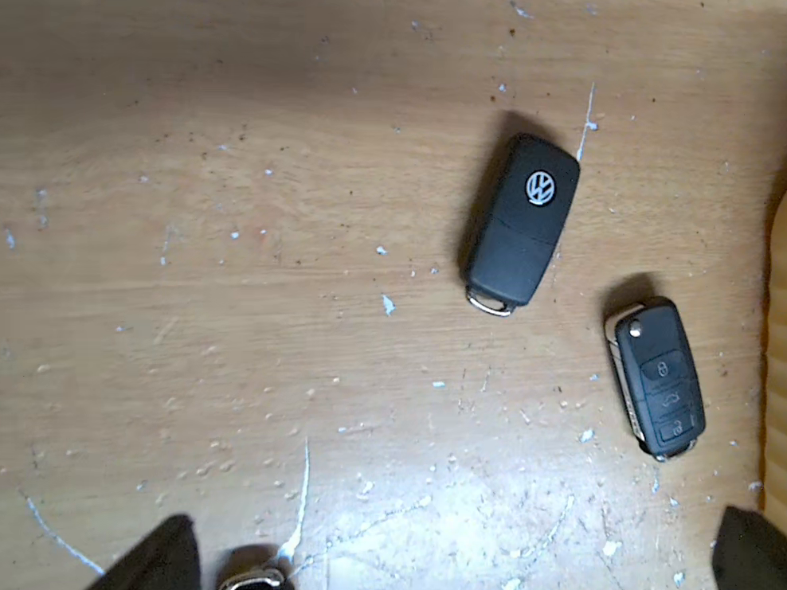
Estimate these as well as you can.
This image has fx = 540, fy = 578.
Q1. The button key at pixel (658, 381), length end to end, in mm? No need to be exact. Number only.
A1. 67

Q2. For a two-finger grasp, how wide is the button key at pixel (658, 381), in mm? No need to be exact. Number only.
A2. 35

Q3. Please determine how far apart the VW-badge key at pixel (521, 223) and the button key at pixel (658, 381) are. Answer in mm. No need to be exact. Number only.
A3. 91

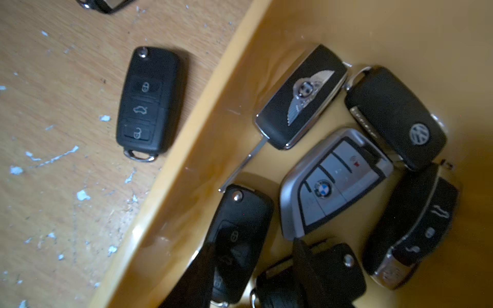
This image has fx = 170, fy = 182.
Q4. For a two-finger grasp, how wide is the black VW key at pixel (395, 117), in mm? No need to be exact. Number only.
A4. 33

Q5. Please determine how far apart the black VW key at pixel (395, 117) and the silver BMW key at pixel (334, 184) are. Answer in mm. No need to be exact. Number only.
A5. 53

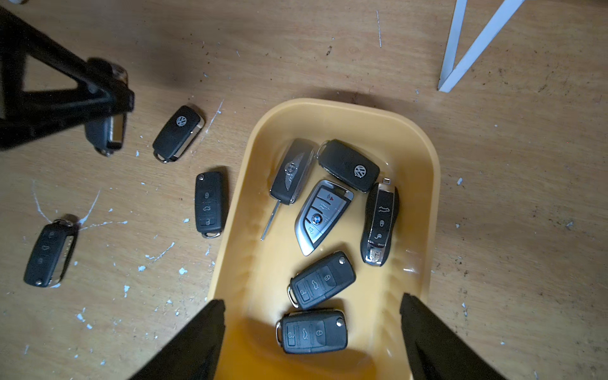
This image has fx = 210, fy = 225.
Q6. For a two-finger grasp, how wide is the badge-up key at pixel (178, 133), in mm? No need to be exact. Number only.
A6. 36

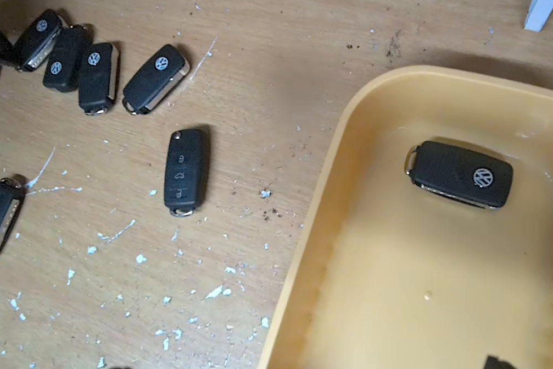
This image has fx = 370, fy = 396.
Q7. For a two-finger grasp, how wide is the black car key at pixel (462, 173), in mm? No need to be exact. Number only.
A7. 36

